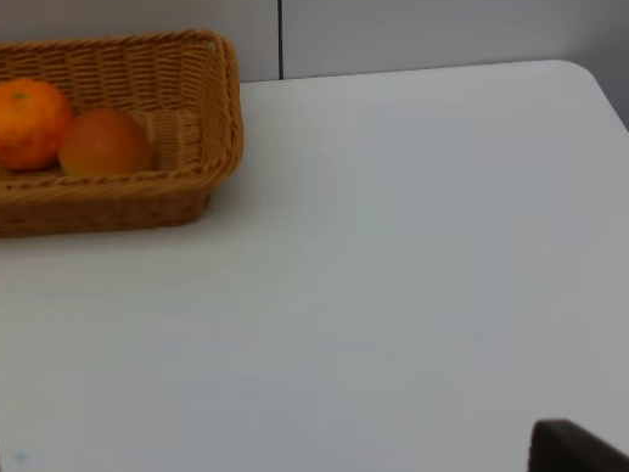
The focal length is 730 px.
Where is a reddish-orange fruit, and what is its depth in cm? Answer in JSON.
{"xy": [24, 114], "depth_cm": 55.0}
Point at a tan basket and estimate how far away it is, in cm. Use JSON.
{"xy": [181, 66], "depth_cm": 62.0}
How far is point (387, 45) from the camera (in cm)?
65.3
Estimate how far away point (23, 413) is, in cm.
44.8
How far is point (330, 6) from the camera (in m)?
0.622
